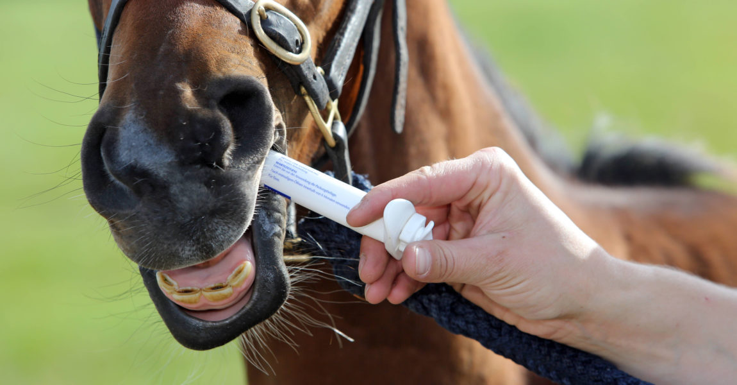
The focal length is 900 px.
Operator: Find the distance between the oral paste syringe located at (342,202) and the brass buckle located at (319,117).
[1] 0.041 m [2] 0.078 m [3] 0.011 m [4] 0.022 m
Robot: 2
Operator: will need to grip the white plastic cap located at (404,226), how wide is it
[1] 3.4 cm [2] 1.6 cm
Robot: 1
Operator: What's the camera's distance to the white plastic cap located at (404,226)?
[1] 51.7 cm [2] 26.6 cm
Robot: 1
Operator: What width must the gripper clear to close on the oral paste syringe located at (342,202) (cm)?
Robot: 2.3 cm
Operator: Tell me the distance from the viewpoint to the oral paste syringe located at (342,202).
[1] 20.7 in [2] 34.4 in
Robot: 1
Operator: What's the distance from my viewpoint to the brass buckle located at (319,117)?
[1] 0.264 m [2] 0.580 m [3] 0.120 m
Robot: 2
